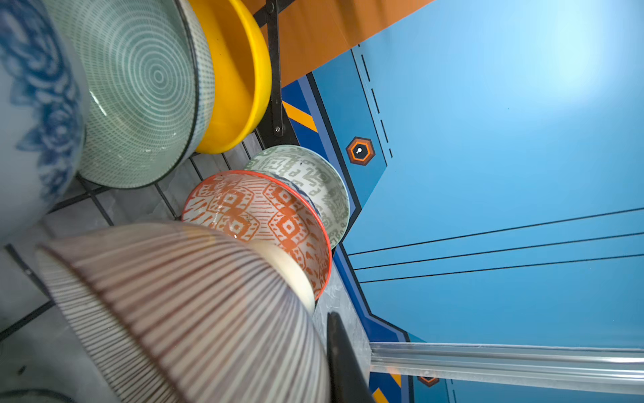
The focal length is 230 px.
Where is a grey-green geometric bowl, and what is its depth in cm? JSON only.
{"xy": [293, 163], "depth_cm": 25.5}
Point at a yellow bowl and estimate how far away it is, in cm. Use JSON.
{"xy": [231, 17], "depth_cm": 14.7}
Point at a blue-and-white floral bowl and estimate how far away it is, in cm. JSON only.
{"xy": [45, 123], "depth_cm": 6.0}
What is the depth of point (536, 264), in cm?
36.5
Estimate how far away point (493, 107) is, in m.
0.297
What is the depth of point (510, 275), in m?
0.384
